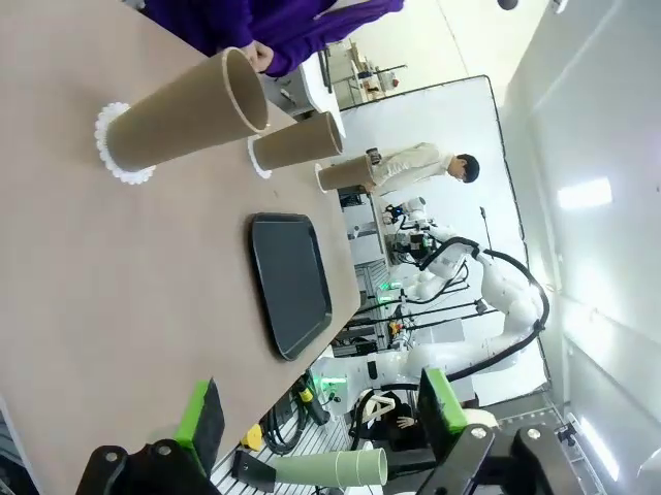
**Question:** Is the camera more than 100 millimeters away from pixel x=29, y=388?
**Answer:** Yes

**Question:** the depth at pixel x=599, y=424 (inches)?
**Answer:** 124.3 inches

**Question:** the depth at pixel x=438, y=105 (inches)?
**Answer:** 136.7 inches

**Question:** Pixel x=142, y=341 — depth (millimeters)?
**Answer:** 341 millimeters

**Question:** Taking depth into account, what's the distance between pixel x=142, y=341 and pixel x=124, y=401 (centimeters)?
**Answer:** 6.7 centimeters

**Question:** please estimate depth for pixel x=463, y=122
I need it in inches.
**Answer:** 136.7 inches

